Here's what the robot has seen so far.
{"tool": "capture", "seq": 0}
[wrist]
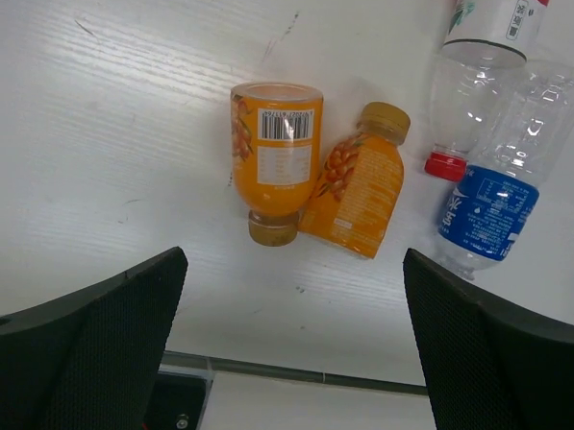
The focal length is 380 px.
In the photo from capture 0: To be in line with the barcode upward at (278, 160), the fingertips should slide 14 millimetres left.
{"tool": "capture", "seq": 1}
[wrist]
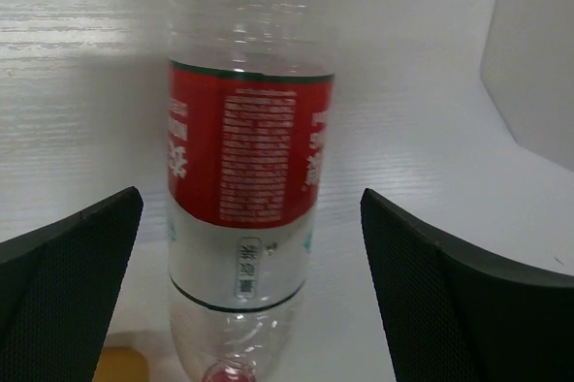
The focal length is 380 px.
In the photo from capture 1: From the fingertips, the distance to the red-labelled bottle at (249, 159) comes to 32 millimetres.
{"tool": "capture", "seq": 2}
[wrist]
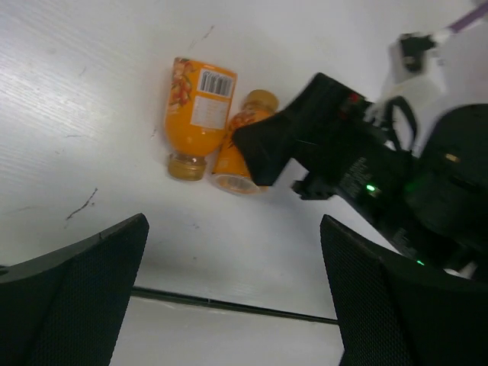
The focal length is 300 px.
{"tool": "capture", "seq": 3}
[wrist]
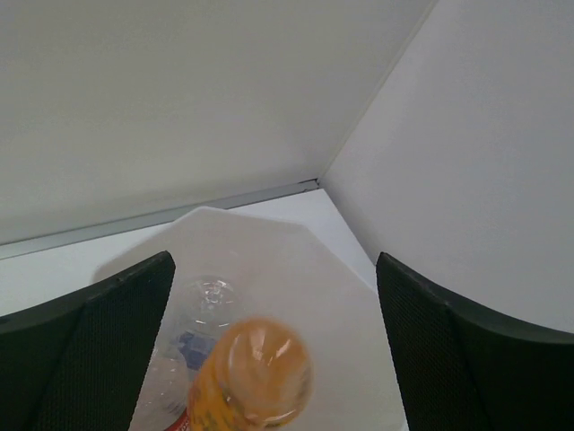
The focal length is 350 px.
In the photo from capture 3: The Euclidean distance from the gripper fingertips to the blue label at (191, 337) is 245 millimetres.
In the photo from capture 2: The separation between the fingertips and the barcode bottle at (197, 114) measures 154 millimetres.
